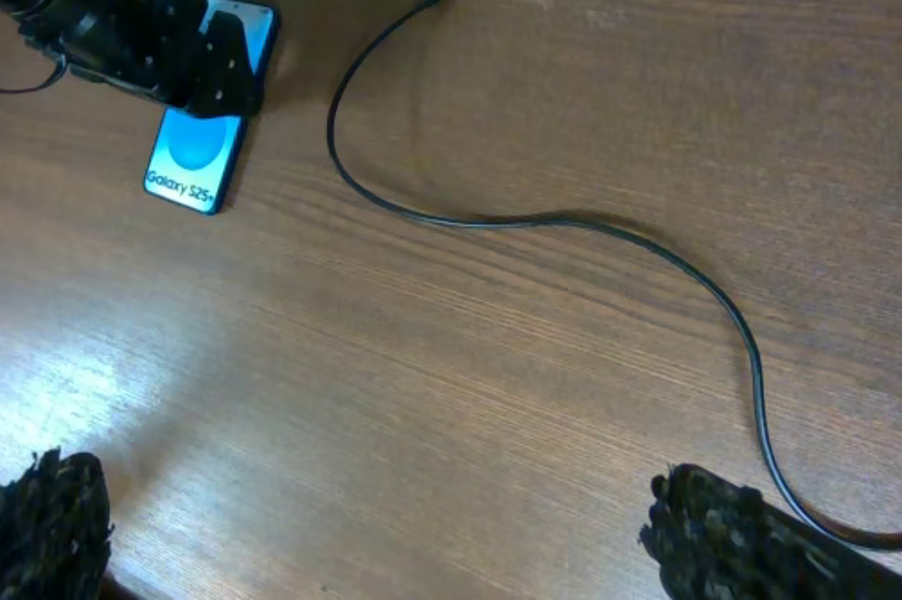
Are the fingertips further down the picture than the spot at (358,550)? No.
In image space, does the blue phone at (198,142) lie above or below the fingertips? In the image, the blue phone at (198,142) is above the fingertips.
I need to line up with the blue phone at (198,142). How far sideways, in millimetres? Roughly 145 millimetres left.
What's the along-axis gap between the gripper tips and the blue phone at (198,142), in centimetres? 36.1 centimetres more.
